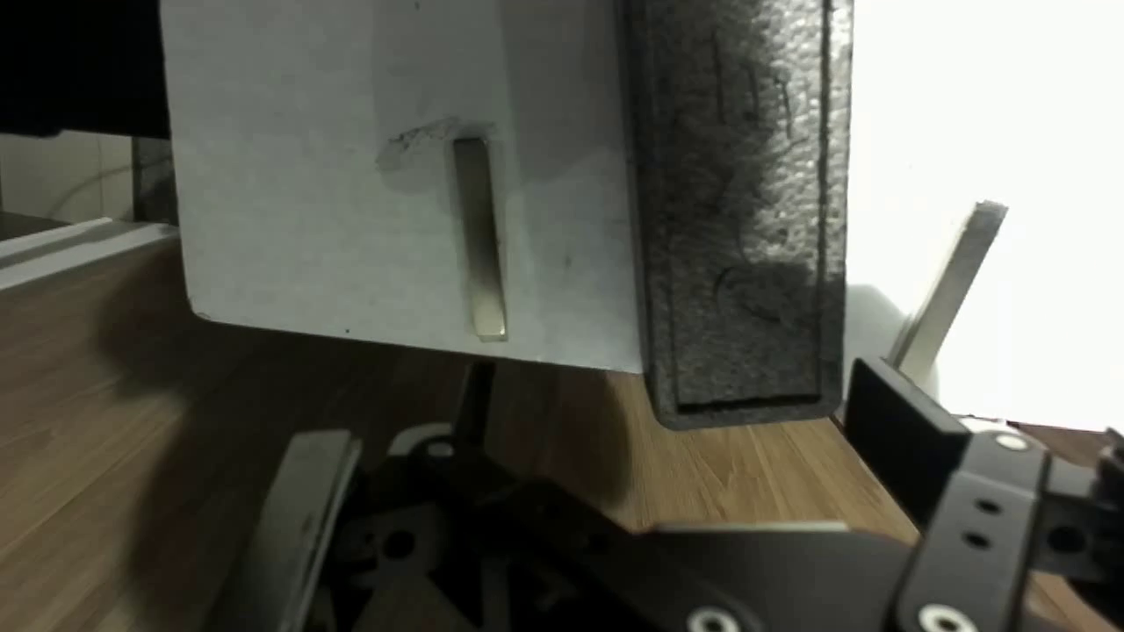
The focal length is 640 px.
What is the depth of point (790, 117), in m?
0.152
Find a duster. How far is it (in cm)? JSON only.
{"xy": [745, 219], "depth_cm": 15.9}
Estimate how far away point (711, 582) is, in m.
0.080
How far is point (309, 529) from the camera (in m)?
0.091
